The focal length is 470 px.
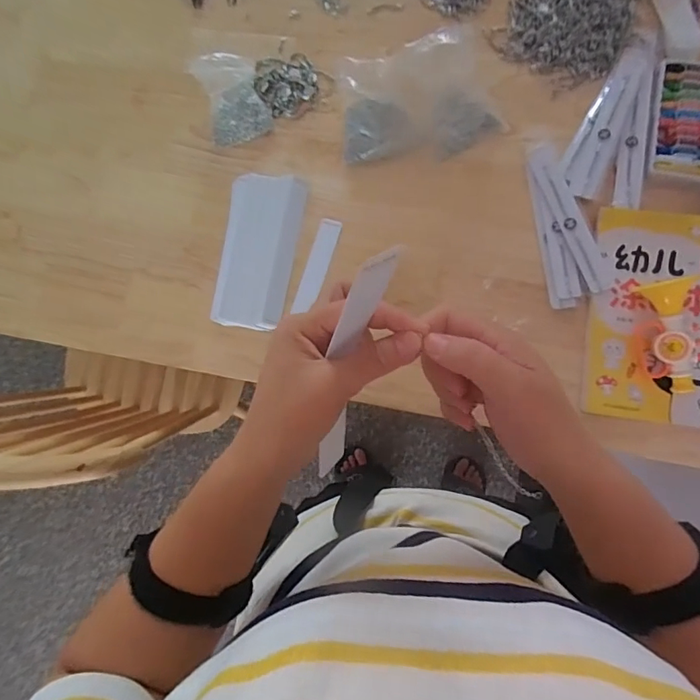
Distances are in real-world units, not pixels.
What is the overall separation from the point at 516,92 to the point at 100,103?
591mm

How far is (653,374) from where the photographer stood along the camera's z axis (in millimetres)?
557

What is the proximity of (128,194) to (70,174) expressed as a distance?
95 millimetres

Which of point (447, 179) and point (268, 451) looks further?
point (447, 179)

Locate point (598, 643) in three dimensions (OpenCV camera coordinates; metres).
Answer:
(0.113, 0.134, 0.215)

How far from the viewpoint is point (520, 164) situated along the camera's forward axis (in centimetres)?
61.9

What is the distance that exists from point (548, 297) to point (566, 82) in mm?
303

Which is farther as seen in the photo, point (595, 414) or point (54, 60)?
point (54, 60)

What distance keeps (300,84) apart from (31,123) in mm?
399

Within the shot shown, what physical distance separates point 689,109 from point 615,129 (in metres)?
0.090

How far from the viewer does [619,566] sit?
27.7 cm

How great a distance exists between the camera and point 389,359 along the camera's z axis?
262 mm

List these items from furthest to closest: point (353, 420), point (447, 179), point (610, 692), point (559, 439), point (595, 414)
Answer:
1. point (353, 420)
2. point (447, 179)
3. point (595, 414)
4. point (559, 439)
5. point (610, 692)

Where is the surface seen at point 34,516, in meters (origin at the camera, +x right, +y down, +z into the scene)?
(-0.899, 0.476, 1.346)

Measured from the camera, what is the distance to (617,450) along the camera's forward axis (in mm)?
562

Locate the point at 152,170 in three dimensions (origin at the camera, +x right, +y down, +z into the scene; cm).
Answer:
(-28.0, -25.3, 66.7)

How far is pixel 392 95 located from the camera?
2.041 ft

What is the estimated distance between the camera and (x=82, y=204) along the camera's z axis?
2.204 ft

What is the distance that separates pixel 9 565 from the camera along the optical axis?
130.2 cm

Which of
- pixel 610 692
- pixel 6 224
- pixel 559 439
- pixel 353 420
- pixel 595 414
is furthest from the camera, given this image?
pixel 353 420

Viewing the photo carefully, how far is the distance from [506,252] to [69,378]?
87.3 centimetres

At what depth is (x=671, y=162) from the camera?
594 mm

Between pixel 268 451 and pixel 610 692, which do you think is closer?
pixel 610 692
